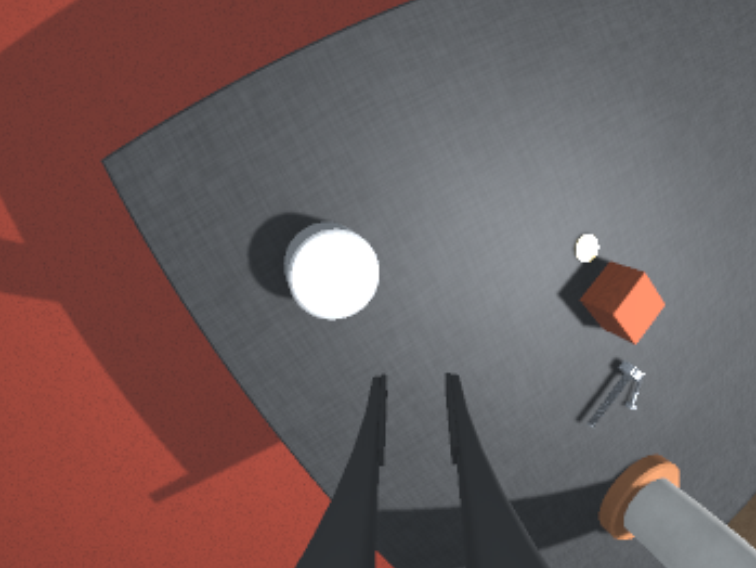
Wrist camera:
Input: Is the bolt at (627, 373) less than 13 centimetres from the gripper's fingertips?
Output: no
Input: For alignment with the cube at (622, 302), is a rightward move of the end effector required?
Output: yes
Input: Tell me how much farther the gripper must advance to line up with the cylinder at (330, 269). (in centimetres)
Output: 11.6 centimetres
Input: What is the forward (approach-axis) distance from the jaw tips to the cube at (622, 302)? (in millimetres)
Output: 155 millimetres
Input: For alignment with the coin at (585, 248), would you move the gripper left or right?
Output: right
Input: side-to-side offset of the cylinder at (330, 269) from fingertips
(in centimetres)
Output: 4.0 centimetres to the left
